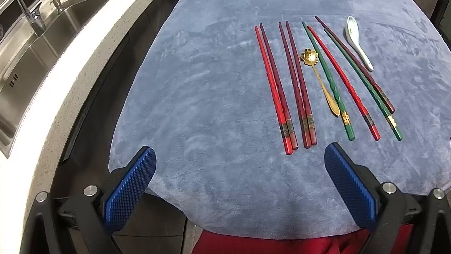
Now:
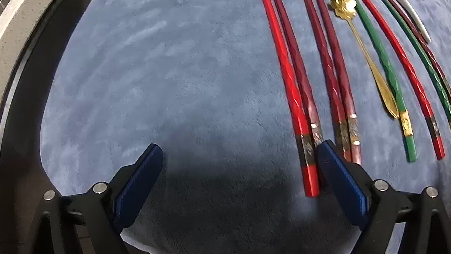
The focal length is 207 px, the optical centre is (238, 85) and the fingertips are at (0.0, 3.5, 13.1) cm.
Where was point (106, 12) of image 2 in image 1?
[164, 62]
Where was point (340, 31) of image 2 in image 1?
[306, 72]
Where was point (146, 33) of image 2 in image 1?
[197, 76]
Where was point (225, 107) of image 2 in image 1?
[244, 113]
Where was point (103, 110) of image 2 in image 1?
[172, 119]
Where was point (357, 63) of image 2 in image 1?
[315, 89]
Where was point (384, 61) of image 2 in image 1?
[333, 86]
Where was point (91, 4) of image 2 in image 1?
[148, 55]
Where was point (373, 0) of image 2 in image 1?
[332, 50]
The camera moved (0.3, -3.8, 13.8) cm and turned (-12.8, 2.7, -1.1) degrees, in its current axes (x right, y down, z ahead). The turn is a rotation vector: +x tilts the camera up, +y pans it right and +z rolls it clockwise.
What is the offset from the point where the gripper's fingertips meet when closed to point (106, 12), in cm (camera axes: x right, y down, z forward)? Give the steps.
Same point in image 1: (164, 62)
Lens distortion: too large to triangulate
Depth: about 18.7 cm
Right of the camera: about -14.9 cm
Down from the camera: about -8.1 cm
From the fingertips = (right, down, depth) - fingertips = (-14.9, -8.1, 18.7) - (0.0, 3.5, 13.1) = (-14.9, -11.6, 5.6) cm
Would closing now pinch that exact spot? no
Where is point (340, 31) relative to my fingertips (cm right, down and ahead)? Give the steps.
Same point in image 1: (306, 72)
Lens distortion: too large to triangulate
Depth: about 15.5 cm
Right of the camera: about 8.6 cm
Down from the camera: about -4.5 cm
From the fingertips = (right, down, depth) - fingertips = (8.6, -4.5, 15.5) - (0.0, 3.5, 13.1) = (8.6, -8.0, 2.4) cm
Would closing now pinch that exact spot? no
